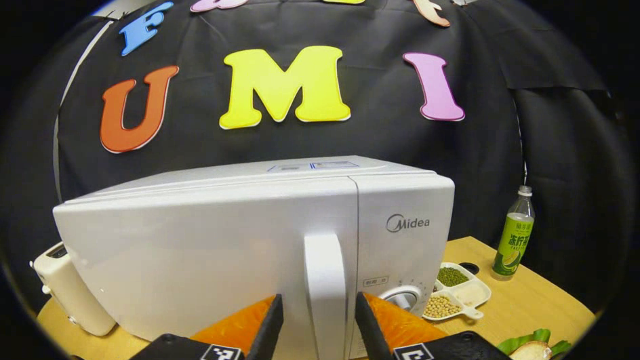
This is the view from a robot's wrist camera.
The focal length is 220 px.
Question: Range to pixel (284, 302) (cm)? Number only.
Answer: 12.2

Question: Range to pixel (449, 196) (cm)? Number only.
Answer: 12.3

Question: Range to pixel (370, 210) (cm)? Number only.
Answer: 11.9

